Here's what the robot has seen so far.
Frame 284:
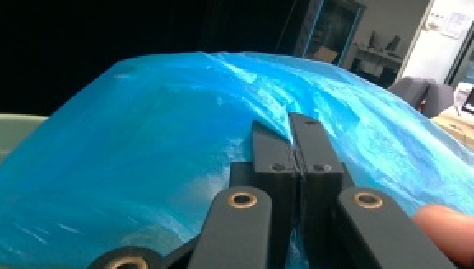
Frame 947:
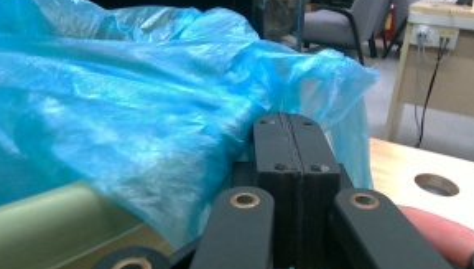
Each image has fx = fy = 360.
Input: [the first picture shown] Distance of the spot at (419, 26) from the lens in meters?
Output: ~4.13 m
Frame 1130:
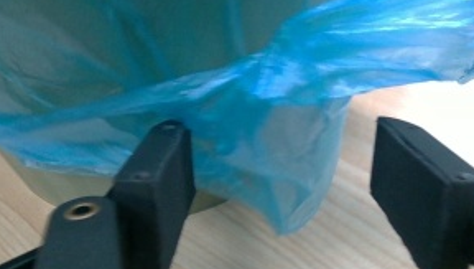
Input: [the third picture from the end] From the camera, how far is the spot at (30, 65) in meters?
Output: ~1.19 m
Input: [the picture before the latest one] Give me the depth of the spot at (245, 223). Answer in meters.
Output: ~0.06 m
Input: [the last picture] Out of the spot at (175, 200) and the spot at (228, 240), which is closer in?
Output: The spot at (175, 200)
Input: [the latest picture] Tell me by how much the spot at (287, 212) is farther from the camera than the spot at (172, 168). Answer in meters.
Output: ~0.07 m
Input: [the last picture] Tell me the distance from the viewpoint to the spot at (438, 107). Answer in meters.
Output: ~0.22 m
